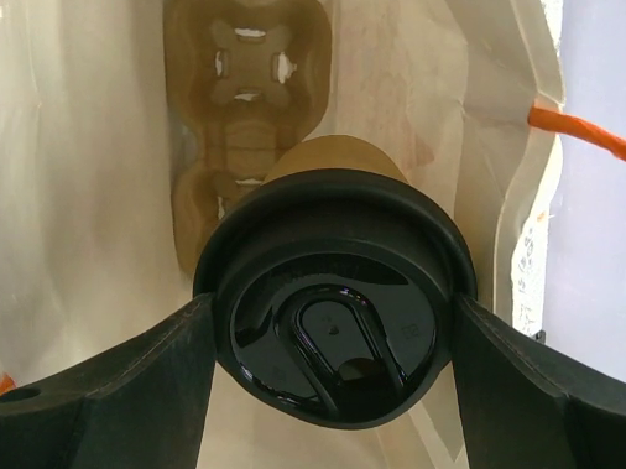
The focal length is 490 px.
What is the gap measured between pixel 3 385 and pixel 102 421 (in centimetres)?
11.1

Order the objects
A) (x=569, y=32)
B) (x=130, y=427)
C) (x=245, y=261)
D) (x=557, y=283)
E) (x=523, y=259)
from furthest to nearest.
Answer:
1. (x=557, y=283)
2. (x=523, y=259)
3. (x=569, y=32)
4. (x=245, y=261)
5. (x=130, y=427)

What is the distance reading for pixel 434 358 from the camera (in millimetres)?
142

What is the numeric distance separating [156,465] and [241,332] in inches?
2.23

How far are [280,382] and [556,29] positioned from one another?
627 millimetres

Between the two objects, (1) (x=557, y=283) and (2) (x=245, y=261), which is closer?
(2) (x=245, y=261)

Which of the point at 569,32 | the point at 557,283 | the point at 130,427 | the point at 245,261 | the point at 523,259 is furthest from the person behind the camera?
the point at 557,283

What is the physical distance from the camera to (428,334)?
140mm

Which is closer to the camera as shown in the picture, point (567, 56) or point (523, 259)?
point (567, 56)

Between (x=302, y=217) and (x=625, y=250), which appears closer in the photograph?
(x=302, y=217)

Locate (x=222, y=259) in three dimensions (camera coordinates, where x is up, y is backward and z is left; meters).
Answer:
(-0.007, -0.144, 0.026)

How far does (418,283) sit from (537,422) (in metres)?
0.060

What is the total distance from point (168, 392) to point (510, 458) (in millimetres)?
66

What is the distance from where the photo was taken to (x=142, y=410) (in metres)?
0.084

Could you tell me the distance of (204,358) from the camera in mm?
120

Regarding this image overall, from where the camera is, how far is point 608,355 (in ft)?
2.311

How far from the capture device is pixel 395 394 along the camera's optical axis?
0.151 metres

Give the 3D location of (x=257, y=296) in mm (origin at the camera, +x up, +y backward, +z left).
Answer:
(-17, -138, 15)

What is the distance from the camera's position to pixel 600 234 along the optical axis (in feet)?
2.164

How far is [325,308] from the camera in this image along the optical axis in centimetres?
14.0

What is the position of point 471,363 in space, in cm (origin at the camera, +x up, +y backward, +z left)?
(-3.0, -11.0, -3.7)

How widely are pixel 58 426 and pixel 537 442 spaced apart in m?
0.068

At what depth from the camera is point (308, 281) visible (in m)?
0.134
